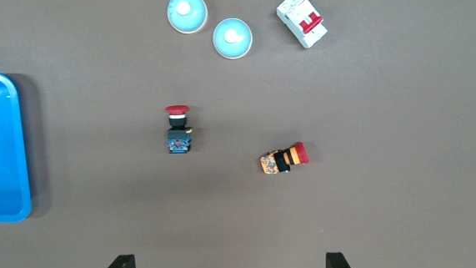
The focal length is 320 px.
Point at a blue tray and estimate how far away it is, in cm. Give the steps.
Location: (6, 185)
Edge pixels: (7, 78), (7, 221)
Apparent size = 221 - 78 = 143 px
Actual size ~ 25.3 cm
Distance = focal length * actual size / apparent size = 320 * 25.3 / 143 = 56.6 cm
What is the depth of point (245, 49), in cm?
51.3
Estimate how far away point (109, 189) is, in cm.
58.7
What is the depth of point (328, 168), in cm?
56.8
